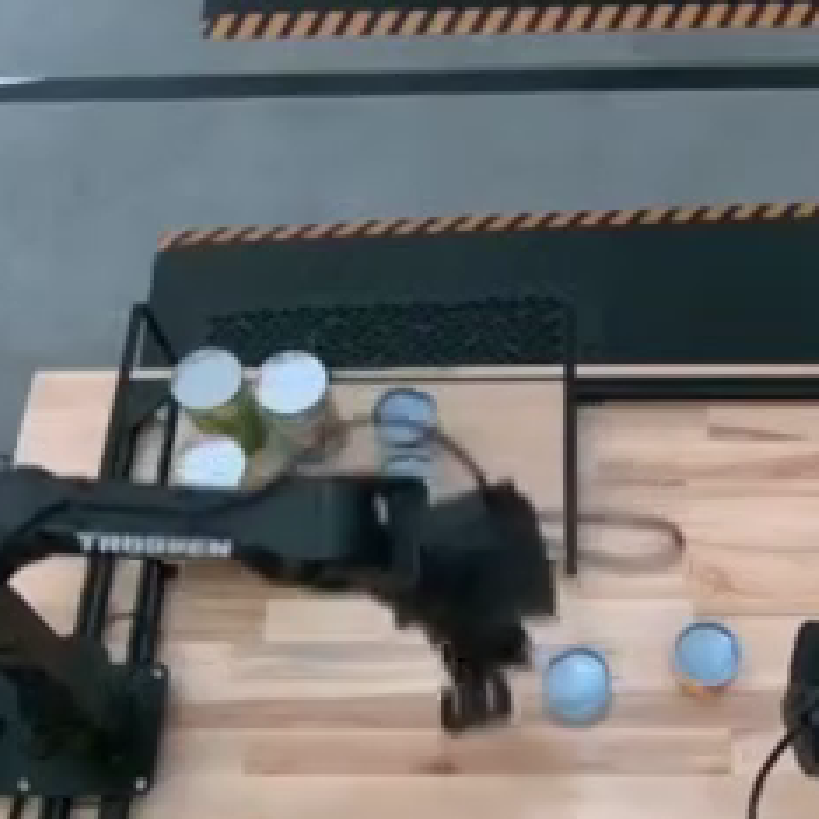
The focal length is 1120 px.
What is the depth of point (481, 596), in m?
0.822
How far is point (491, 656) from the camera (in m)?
0.851
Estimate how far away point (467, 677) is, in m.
0.832
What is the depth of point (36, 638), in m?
0.828
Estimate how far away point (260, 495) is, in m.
0.716
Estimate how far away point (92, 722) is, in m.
0.918
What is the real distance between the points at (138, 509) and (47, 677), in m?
0.253
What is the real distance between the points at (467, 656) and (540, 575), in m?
0.088
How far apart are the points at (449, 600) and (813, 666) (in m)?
0.268
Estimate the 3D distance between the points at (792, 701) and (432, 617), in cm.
26.5
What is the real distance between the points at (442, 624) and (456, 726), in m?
0.076
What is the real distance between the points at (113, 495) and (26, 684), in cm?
26.9
